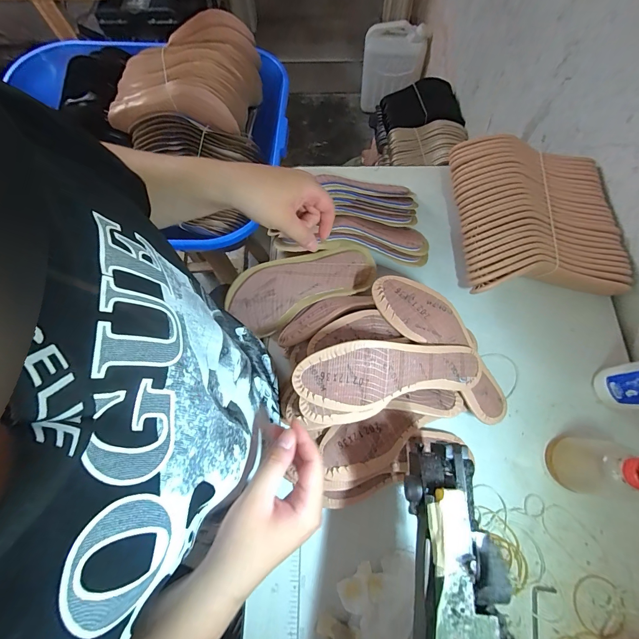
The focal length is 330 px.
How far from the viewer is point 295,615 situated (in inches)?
15.35

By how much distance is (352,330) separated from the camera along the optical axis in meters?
0.408

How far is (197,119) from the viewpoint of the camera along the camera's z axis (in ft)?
2.074

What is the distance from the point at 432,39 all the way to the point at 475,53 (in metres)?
0.550

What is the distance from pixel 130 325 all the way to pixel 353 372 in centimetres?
22.5

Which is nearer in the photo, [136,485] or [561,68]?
[136,485]

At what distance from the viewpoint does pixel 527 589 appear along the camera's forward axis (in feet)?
1.251

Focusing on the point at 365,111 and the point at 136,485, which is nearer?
the point at 136,485

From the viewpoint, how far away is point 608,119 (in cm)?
48.5

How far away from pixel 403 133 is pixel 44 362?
112.0 cm

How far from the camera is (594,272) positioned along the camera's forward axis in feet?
1.459

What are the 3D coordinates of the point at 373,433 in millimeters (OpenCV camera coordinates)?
(64, 135, 391)

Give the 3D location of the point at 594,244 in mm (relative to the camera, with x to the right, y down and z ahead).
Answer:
(386, -105, 451)

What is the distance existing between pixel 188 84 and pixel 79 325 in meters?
0.615

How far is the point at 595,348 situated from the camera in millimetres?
458

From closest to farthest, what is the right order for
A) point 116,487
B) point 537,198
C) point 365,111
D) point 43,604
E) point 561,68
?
point 43,604, point 116,487, point 537,198, point 561,68, point 365,111

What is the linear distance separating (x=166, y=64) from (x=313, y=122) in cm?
123.3

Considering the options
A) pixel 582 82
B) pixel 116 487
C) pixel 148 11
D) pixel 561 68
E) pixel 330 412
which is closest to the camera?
pixel 116 487

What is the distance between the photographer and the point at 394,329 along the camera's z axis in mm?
406

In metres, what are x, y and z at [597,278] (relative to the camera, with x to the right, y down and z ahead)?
(0.383, -0.057, 0.444)

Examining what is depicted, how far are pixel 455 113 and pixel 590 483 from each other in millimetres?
1079

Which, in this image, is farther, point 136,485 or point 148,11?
point 148,11

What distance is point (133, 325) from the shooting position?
20.3 cm
